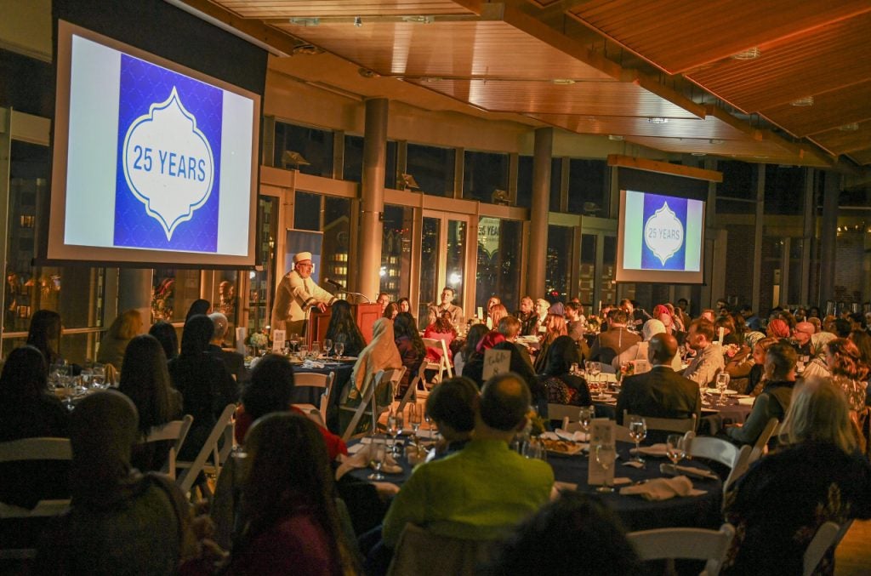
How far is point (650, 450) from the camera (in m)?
4.785
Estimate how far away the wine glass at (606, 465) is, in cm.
392.4
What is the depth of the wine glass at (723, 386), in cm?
760.9
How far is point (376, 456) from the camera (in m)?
4.086
